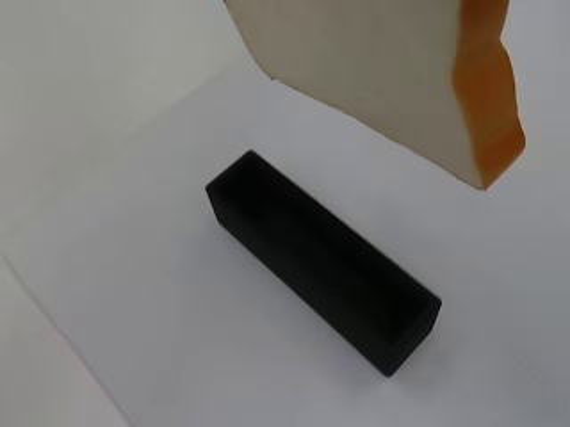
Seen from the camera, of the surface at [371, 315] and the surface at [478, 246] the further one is the surface at [478, 246].
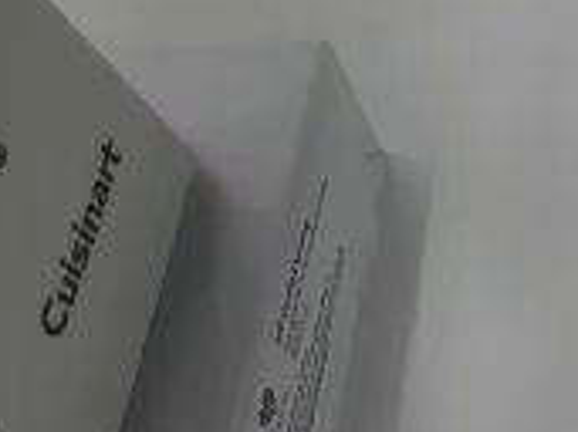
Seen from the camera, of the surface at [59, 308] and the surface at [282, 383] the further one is the surface at [282, 383].
